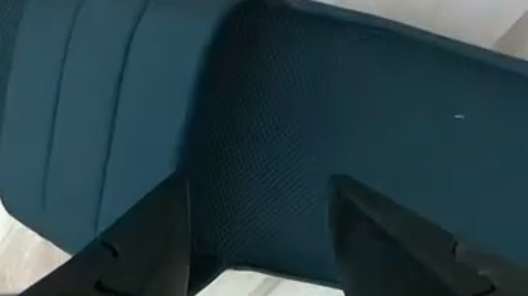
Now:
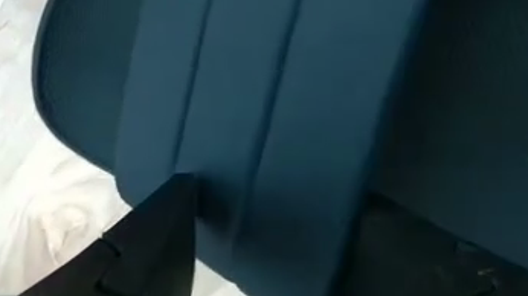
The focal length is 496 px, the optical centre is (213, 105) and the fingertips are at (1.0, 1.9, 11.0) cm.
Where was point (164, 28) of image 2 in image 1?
[29, 71]
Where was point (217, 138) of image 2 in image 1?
[74, 156]
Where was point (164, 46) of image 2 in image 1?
[30, 86]
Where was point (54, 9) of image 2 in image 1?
out of view
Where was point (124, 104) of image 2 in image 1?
[2, 133]
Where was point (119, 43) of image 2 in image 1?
[1, 80]
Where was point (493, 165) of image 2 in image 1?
[294, 160]
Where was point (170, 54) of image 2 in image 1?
[35, 92]
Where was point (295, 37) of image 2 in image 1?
[124, 84]
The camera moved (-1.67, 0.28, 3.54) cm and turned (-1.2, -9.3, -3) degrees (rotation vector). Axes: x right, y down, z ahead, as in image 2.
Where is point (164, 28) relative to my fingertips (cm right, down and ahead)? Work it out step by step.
In image 1: (29, 71)
Lens distortion: small
Corrected for the turn = (29, 71) rotated by (1.2, 9.3, 3) degrees = (118, 55)
Disparity in x = 118 − 164 = -46 px
Pixels from centre = 118 − 213 = -95 px
Depth = (focal length × move right − pixels from centre × move ahead) / disparity = (496 × (-1.67) − (-95) × 3.54) / (-46) = (-828.32 − (-336.3)) / (-46) = -492.02 / (-46) = 10.7 cm
Right of the camera = (x − centre x) × depth / focal length = (164 − 213) × 10.7 / 496 = -1.1 cm
Down from the camera = (y − centre y) × depth / focal length = (28 − 105) × 10.7 / 496 = -1.7 cm
Offset = (right, down, depth) − fingertips = (-1.1, -1.7, 10.7) − (1.0, 1.9, 11.0) = (-2.1, -3.6, -0.3) cm
Between the fingers? no
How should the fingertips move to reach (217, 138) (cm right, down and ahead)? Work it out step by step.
In image 1: (74, 156)
Lens distortion: small
Corrected for the turn = (74, 156) rotated by (1.2, 9.3, 3) degrees = (156, 139)
Disparity in x = 156 − 217 = -61 px
Pixels from centre = 156 − 213 = -57 px
Depth = (focal length × move right − pixels from centre × move ahead) / disparity = (496 × (-1.67) − (-57) × 3.54) / (-61) = (-828.32 − (-201.78)) / (-61) = -626.54 / (-61) = 10.3 cm
Right of the camera = (x − centre x) × depth / focal length = (217 − 213) × 10.3 / 496 = 0.1 cm
Down from the camera = (y − centre y) × depth / focal length = (138 − 105) × 10.3 / 496 = 0.7 cm
Offset = (right, down, depth) − fingertips = (0.1, 0.7, 10.3) − (1.0, 1.9, 11.0) = (-0.9, -1.2, -0.7) cm
Between the fingers? maybe
